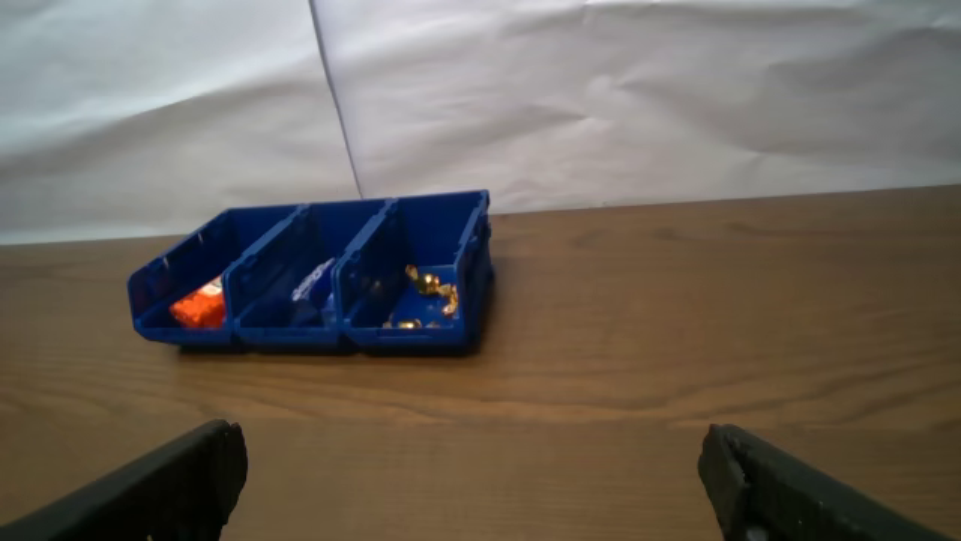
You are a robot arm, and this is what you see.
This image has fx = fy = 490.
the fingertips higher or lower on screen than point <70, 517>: higher
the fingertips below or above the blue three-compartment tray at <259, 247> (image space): below
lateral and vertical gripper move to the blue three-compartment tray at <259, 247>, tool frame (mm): left by 198 and down by 108
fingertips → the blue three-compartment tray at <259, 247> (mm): 386
